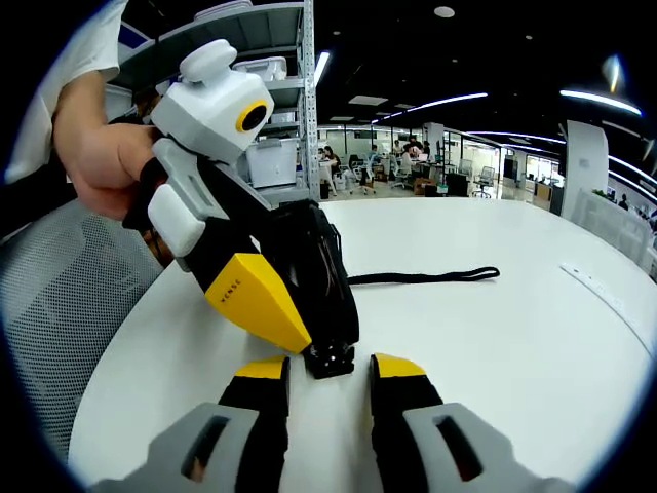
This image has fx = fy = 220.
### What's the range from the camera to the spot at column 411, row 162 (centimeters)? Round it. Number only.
451

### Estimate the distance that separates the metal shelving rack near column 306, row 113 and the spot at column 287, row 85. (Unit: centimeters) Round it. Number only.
17

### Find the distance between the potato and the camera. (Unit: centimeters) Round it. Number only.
No potato visible

